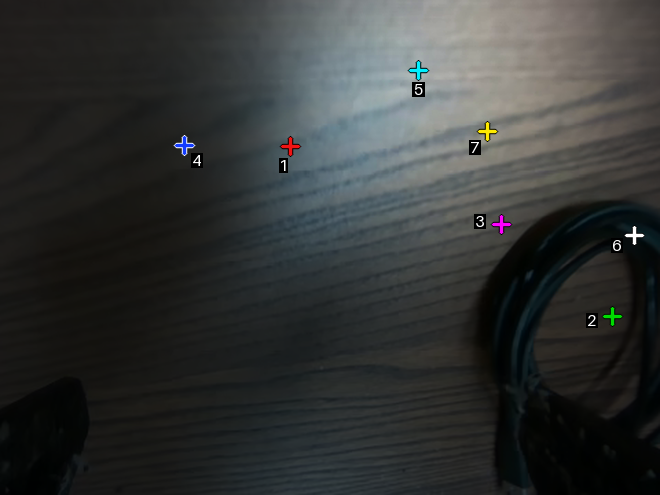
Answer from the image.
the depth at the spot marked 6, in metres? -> The spot marked 6 sits about 0.219 m away.
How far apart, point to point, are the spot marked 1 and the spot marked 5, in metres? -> It comes to 0.069 m.
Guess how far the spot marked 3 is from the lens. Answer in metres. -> About 0.221 m from the camera.
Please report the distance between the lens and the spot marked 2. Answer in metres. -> I'd say 0.239 m.
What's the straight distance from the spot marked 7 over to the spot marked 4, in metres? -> About 0.140 m apart.
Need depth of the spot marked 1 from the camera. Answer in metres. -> About 0.197 m.
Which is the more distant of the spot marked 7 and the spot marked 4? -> The spot marked 7 is the more distant one.
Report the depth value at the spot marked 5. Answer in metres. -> I'd estimate 0.206 m.
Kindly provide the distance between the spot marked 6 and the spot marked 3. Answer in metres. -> Approximately 0.063 m.
